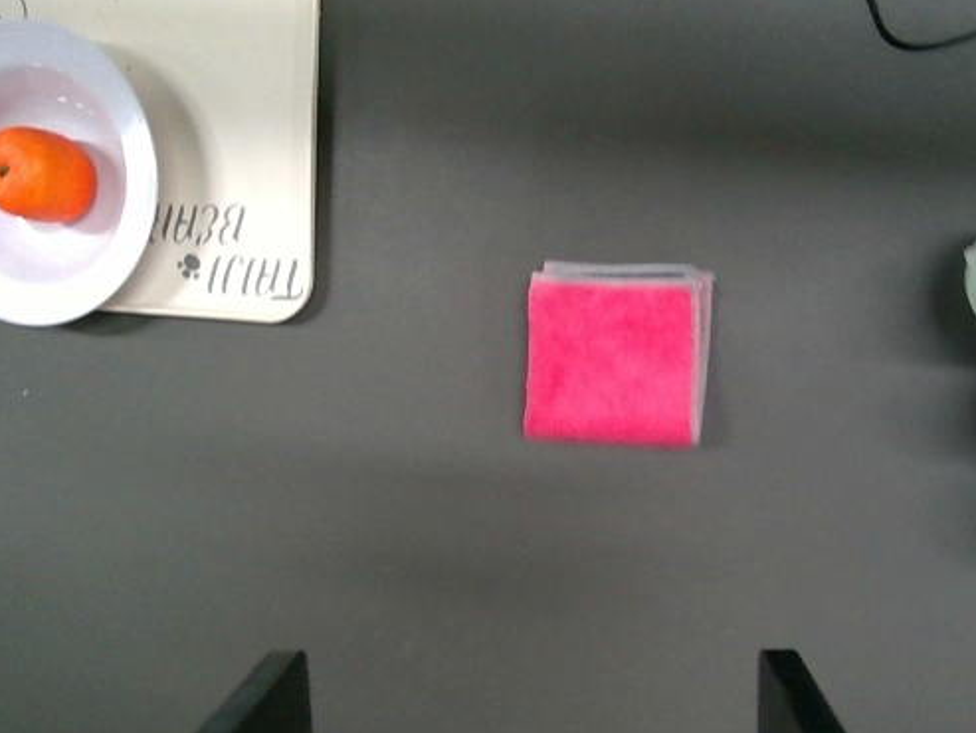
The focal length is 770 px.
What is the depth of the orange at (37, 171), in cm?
55.6
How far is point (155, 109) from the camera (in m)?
0.575
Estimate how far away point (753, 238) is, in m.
0.509
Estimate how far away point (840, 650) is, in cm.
53.0
